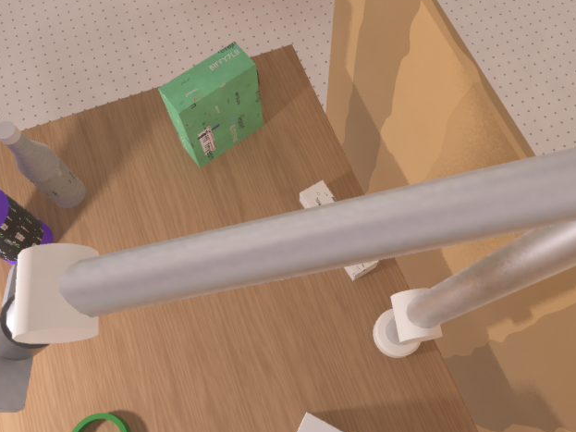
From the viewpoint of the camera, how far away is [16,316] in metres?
0.384

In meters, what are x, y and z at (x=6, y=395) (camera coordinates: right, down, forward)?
(-0.250, 0.159, 0.476)

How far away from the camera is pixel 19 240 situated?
0.855 metres

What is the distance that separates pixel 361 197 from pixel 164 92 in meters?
0.576

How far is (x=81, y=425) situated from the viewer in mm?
819

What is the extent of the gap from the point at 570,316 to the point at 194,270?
50.2 cm

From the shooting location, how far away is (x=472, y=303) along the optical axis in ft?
1.860

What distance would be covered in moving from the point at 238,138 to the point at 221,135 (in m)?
0.057

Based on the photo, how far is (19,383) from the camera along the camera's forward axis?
0.486 meters

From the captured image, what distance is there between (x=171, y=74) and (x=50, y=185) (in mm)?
1355

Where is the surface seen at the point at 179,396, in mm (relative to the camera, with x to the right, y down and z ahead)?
(-173, 289, 853)

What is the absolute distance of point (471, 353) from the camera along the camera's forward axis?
1010 mm

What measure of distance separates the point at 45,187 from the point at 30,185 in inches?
5.13

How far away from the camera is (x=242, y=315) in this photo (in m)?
0.897

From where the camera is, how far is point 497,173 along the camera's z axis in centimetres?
31.8

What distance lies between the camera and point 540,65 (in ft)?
6.930

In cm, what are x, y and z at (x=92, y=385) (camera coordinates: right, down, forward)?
(-31.5, 27.3, 86.3)
